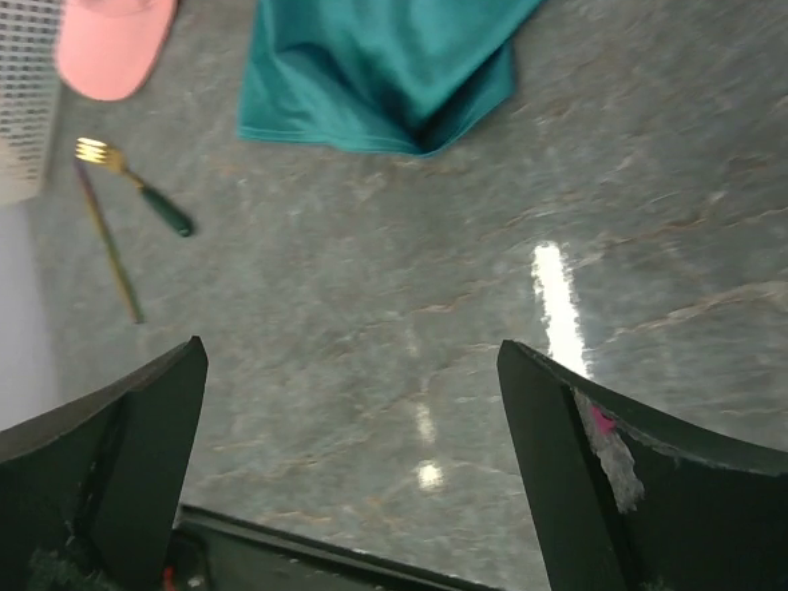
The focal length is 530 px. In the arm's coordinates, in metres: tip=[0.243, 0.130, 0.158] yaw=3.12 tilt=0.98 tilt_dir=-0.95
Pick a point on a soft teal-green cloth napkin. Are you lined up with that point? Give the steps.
Soft teal-green cloth napkin: pixel (381, 55)
Going straight down, the gripper lands at: (549, 292)
Offset right in the image: about -0.101 m
Offset up in the image: about 0.129 m
Image right, in the arm's axes = (cos(yaw), sin(yaw)) = (cos(3.12), sin(3.12)) = (-1.000, 0.022)
Image up, in the arm's axes = (-sin(yaw), cos(yaw)) = (-0.022, -1.000)
Move = offset right * image right + offset up * image up = -0.101 * (-1.000, 0.022) + 0.129 * (-0.022, -1.000) = (0.098, -0.131) m
Goal = tip + move = (0.243, 0.130) + (0.098, -0.131) = (0.341, -0.001) m
Distance to move = sqrt(0.098^2 + (-0.131)^2) = 0.164 m
Lined up (within 0.02 m)? 0.164 >= 0.02, so no
